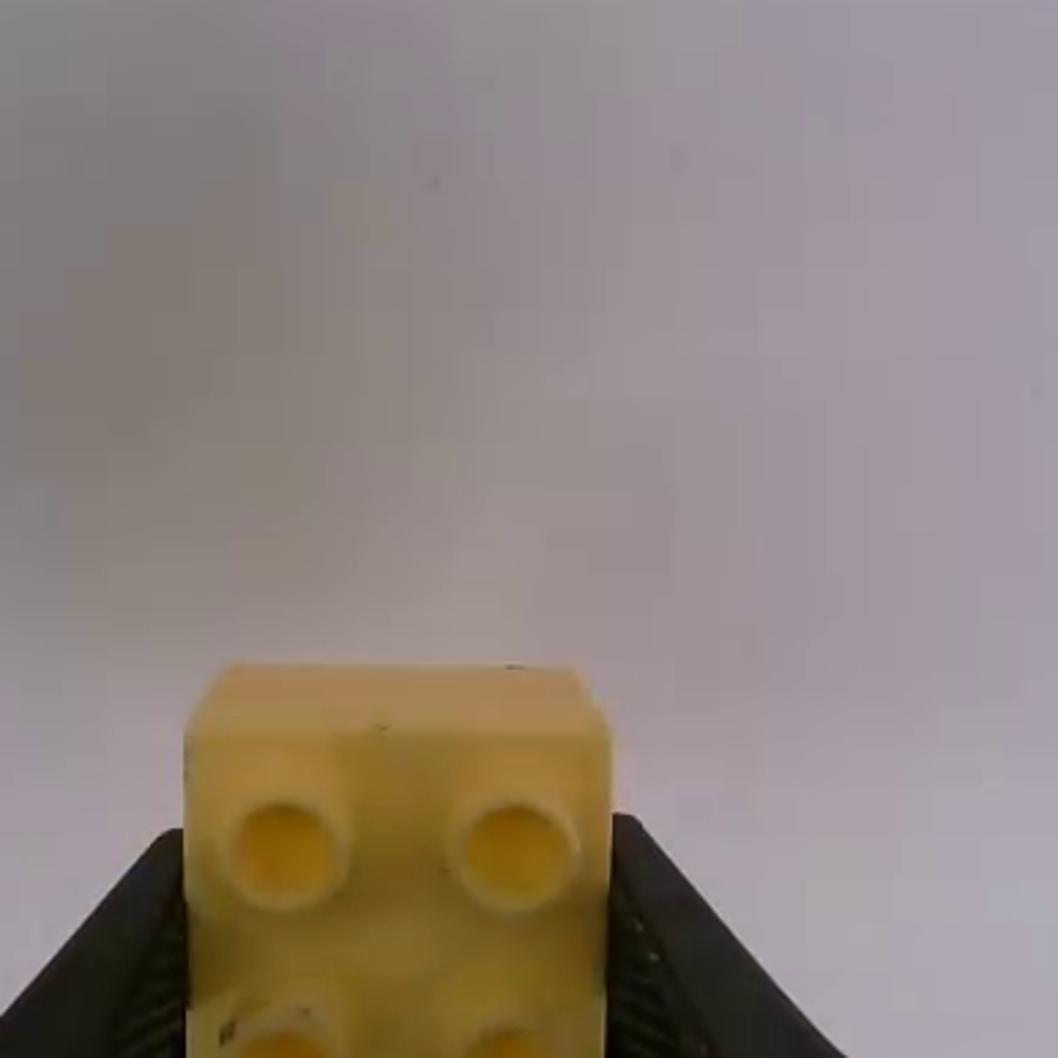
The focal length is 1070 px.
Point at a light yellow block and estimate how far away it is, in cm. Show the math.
Location: (403, 826)
Opposite edges: (190, 904), (605, 904)
Size in the image = 605 - 190 = 415 px
Physical size ~ 3.1 cm
Distance = focal length * physical size / size in the image = 1070 * 3.1 / 415 = 8.0 cm
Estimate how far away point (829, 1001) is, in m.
0.19
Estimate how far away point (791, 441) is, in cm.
15.8
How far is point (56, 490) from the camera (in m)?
0.14
